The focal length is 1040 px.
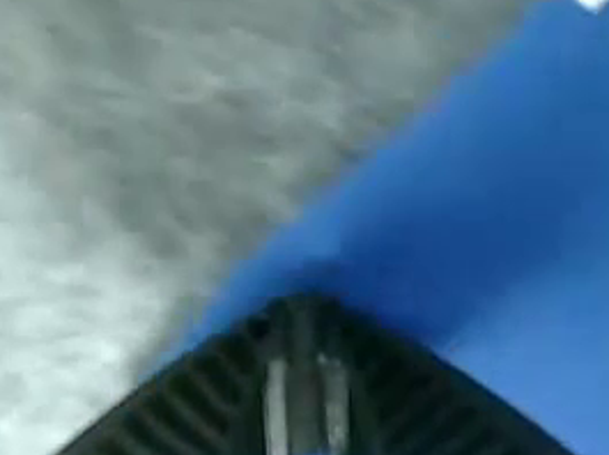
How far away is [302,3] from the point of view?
11.0 cm

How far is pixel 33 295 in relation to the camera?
0.129 metres

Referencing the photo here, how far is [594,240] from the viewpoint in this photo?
10.9 cm

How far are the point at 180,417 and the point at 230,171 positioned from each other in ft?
0.092

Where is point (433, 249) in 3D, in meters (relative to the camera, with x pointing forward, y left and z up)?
(0.113, -0.014, -0.002)

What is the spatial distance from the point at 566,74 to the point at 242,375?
0.155 feet

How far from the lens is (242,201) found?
4.74 inches

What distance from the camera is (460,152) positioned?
10.9cm

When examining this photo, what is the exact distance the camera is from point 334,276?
0.117m

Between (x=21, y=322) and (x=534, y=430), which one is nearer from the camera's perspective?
(x=534, y=430)

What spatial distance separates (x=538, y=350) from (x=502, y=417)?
0.014m

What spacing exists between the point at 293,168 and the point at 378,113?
0.012m

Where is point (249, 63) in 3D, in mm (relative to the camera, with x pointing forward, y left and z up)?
(114, 6, 18)

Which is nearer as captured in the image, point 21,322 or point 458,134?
point 458,134

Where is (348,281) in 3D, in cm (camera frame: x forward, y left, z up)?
(11.7, -0.5, -0.6)

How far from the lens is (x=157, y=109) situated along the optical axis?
4.61 inches

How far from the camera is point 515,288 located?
113 millimetres

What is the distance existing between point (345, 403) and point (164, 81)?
41 mm

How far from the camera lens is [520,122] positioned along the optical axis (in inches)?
4.17
